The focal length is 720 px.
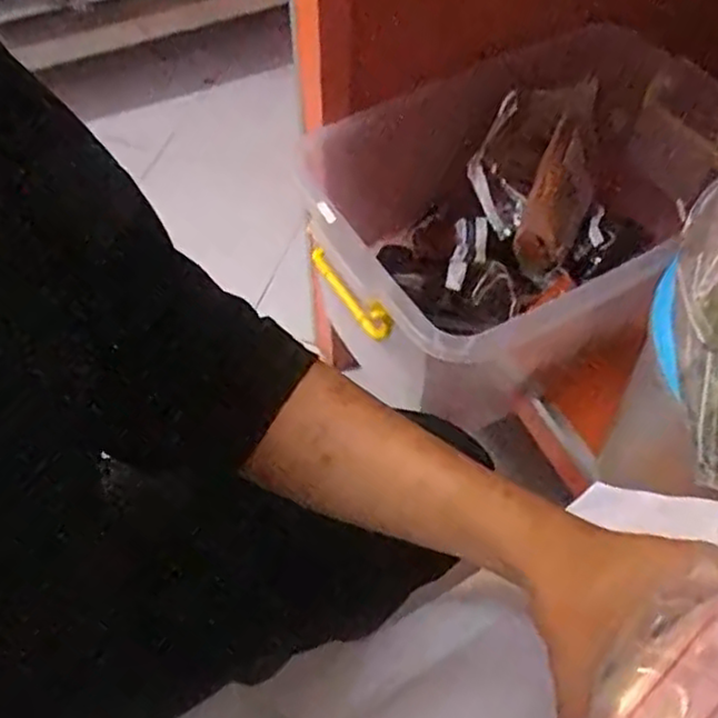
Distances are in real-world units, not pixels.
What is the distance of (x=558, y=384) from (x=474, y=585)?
306 mm

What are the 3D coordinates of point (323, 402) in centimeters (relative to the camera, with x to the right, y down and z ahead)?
(-2.0, 2.5, 41.7)

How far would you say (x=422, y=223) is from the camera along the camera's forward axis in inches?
31.53

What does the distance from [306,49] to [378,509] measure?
43.6 centimetres

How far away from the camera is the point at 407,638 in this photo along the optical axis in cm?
52.0

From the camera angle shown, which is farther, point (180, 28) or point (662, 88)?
point (180, 28)

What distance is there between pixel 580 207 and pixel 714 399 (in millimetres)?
381

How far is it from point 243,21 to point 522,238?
3.160ft

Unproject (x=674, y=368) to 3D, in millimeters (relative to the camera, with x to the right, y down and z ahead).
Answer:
(217, 7, 499)

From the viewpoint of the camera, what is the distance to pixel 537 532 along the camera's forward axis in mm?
345

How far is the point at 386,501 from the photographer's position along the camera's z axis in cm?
38.9

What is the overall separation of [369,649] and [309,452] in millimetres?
199

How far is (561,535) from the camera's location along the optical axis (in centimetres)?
34.0

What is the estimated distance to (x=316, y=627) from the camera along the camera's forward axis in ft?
1.80

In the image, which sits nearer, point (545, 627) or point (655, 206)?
point (545, 627)

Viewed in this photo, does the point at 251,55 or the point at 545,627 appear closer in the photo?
the point at 545,627

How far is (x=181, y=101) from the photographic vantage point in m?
1.48

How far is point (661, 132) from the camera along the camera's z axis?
771mm

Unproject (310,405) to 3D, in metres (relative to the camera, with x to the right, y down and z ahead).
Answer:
(-0.028, 0.027, 0.419)

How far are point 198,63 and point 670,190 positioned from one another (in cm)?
106.1

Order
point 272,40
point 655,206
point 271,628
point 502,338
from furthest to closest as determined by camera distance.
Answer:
point 272,40
point 655,206
point 502,338
point 271,628

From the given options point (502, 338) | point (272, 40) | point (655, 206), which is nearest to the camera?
point (502, 338)

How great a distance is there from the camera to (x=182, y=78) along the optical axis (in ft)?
4.97
